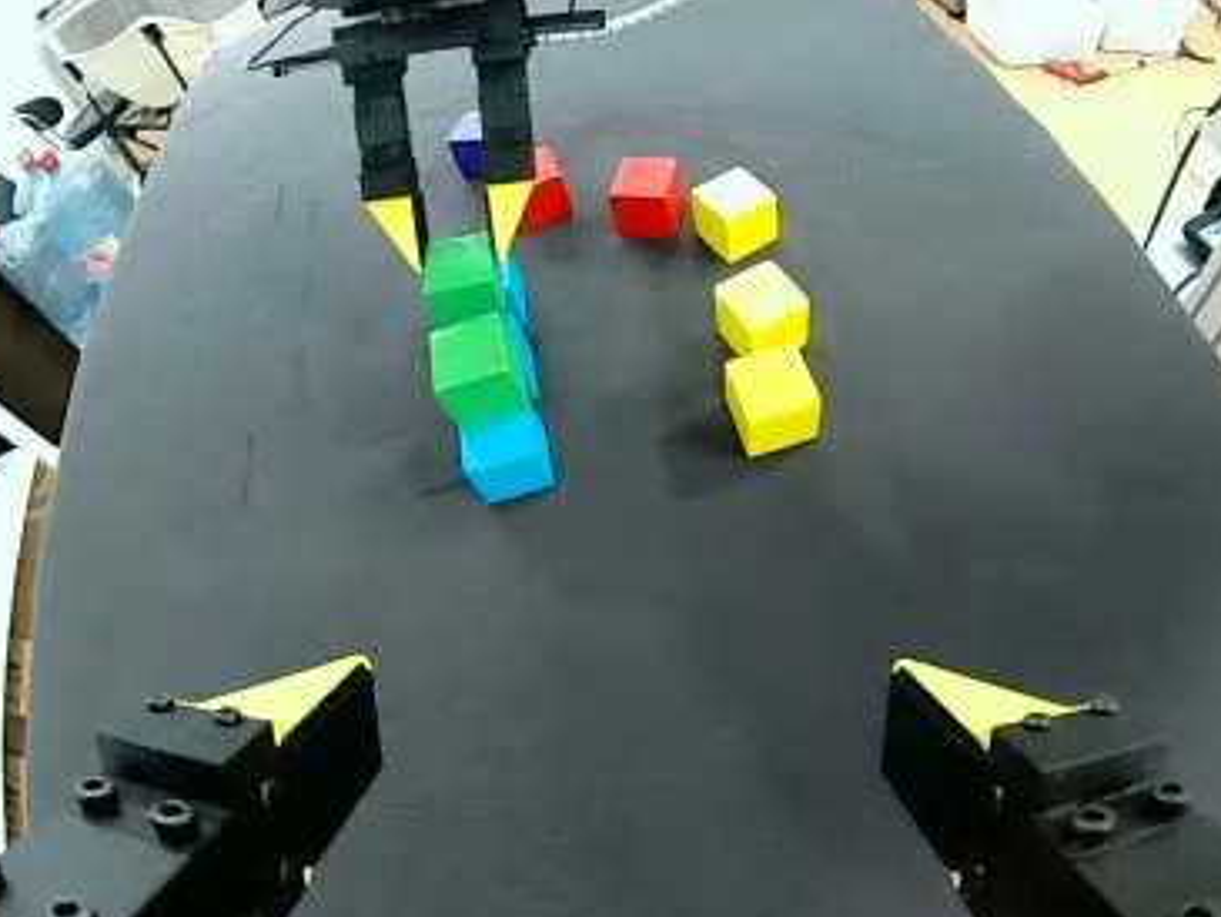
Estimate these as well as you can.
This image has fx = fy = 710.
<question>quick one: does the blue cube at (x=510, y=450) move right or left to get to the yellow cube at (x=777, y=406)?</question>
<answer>right</answer>
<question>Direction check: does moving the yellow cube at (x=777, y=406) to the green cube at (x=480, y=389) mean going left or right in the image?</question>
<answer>left</answer>
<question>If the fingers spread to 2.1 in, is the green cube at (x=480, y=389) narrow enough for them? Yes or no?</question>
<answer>yes</answer>
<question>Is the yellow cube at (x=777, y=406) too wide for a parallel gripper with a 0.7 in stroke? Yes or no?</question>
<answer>yes</answer>
